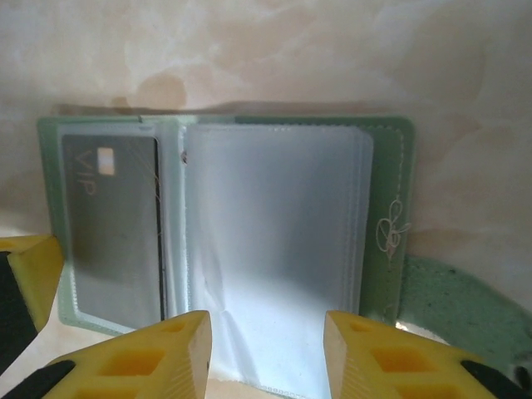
### Relative to my gripper, is the card holder at (391, 208) on the left or the right? Tell me briefly.
Right, no doubt.

### How far forward along the gripper's pointing direction does the card holder at (391, 208) sit relative to the gripper's fingertips? Tell me briefly.
Estimated 2.1 centimetres.

### Looking through the wrist camera, do I go up or down to face the card holder at (391, 208) head-on? Tell me briefly.
Move up in the image.

